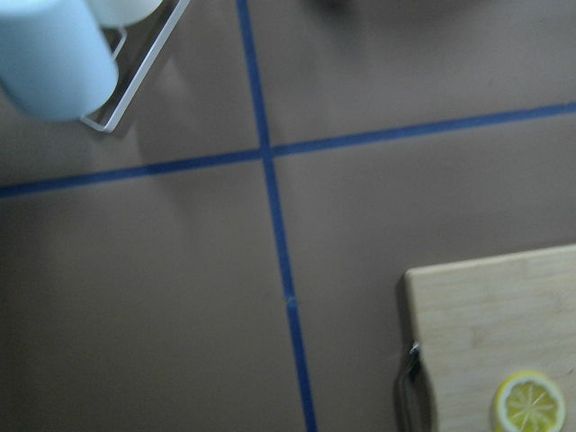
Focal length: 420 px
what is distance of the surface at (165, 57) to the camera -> 37.4 cm
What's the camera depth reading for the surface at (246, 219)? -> 37.6 cm
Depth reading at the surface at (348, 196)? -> 37.5 cm
